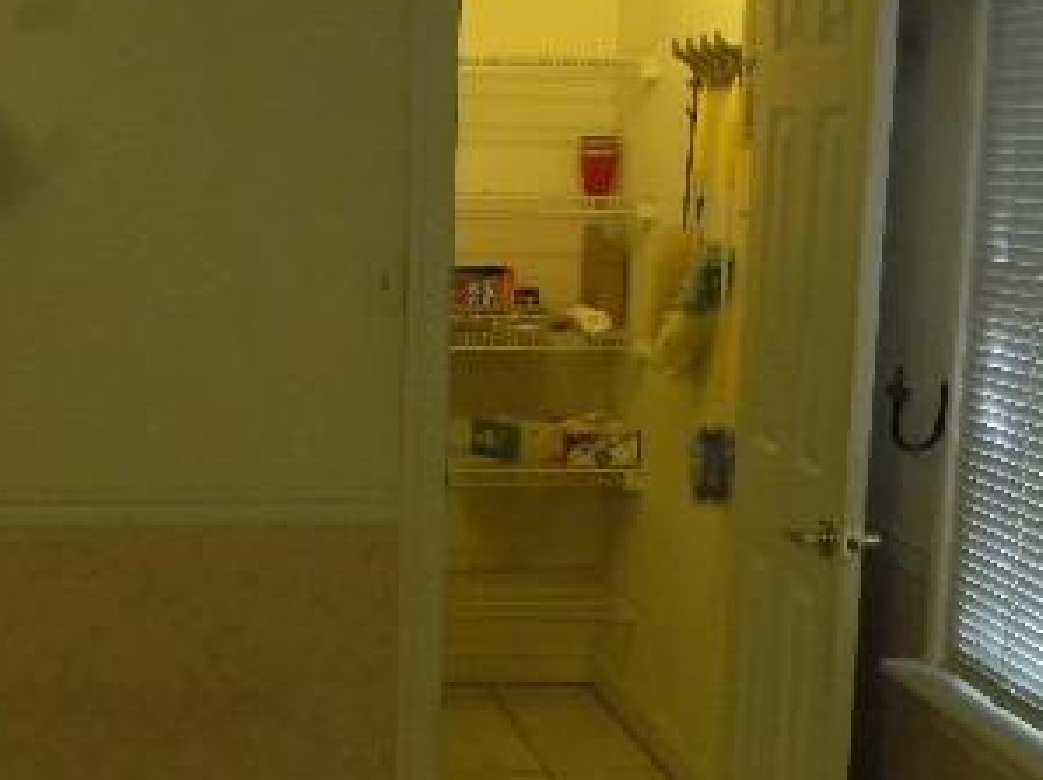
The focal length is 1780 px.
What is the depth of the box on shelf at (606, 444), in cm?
485.9
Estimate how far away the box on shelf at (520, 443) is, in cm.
489.1
